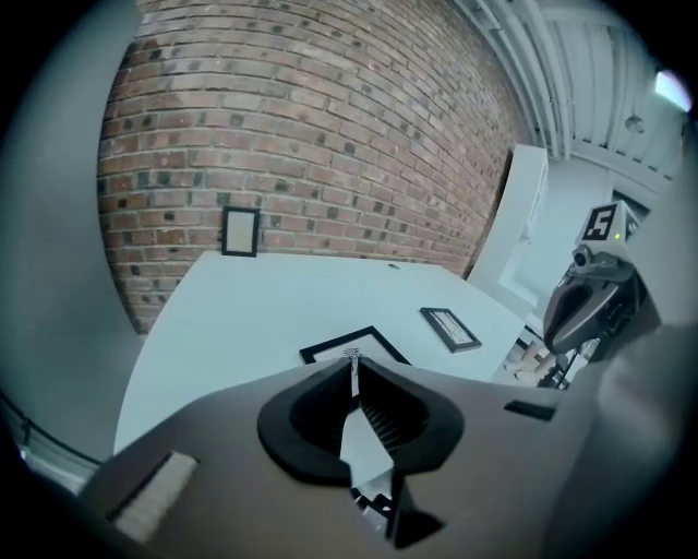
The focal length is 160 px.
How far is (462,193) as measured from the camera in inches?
33.12

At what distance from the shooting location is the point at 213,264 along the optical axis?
0.379m

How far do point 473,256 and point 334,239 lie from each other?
1.341 m

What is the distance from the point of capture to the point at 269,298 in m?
0.334

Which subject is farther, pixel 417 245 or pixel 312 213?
pixel 417 245

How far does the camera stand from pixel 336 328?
0.311 m

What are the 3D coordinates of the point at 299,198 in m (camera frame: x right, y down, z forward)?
(-0.175, -0.260, 0.500)

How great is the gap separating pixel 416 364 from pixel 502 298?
1.298 metres

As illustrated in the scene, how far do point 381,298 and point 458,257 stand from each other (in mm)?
1052

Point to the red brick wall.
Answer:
[326,120]

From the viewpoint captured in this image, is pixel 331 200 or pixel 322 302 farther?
pixel 331 200

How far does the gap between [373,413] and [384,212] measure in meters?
0.702

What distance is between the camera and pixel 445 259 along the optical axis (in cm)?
107.5

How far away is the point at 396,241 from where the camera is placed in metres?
0.785

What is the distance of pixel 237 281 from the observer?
0.354 m

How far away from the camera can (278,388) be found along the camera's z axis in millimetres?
60

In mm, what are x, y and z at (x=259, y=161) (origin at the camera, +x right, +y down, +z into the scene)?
(-275, -342, 389)

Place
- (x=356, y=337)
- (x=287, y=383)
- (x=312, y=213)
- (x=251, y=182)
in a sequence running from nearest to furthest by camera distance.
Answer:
1. (x=287, y=383)
2. (x=356, y=337)
3. (x=251, y=182)
4. (x=312, y=213)
